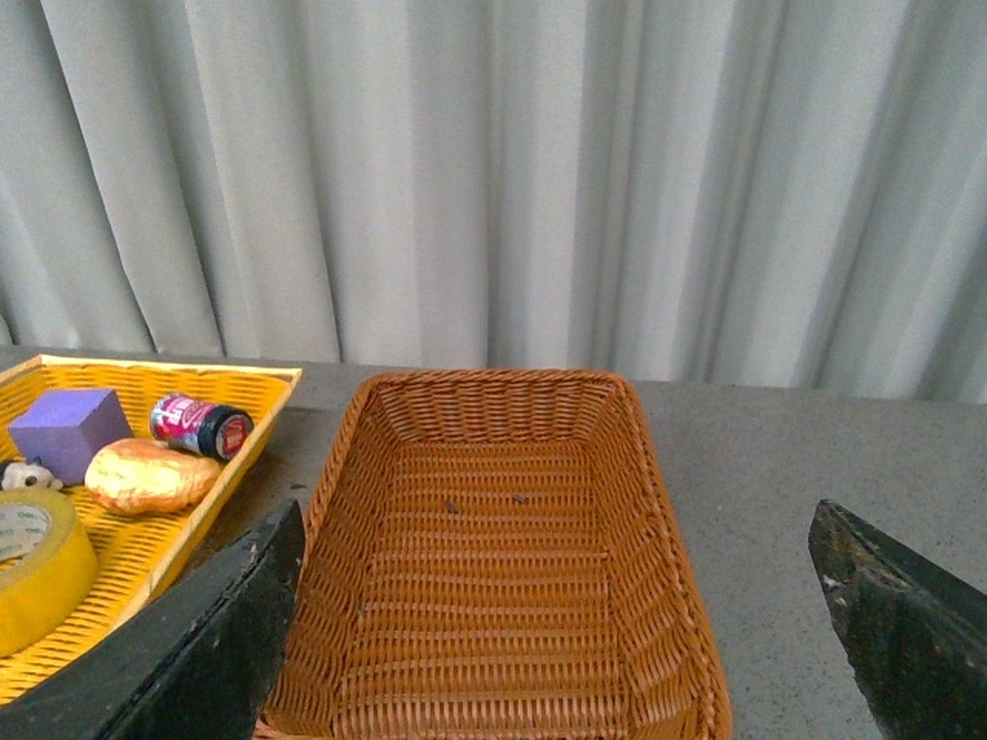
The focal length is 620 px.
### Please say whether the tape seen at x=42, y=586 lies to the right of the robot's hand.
no

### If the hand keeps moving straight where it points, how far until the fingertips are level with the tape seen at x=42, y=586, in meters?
Close to 0.189 meters.

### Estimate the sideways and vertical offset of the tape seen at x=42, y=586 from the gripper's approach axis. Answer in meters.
It's 0.294 meters left and 0.237 meters down.

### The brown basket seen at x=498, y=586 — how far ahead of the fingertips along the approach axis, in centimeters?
Estimated 21.4 centimeters.

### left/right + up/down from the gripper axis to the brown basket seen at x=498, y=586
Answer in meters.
It's 0.005 meters left and 0.262 meters down.

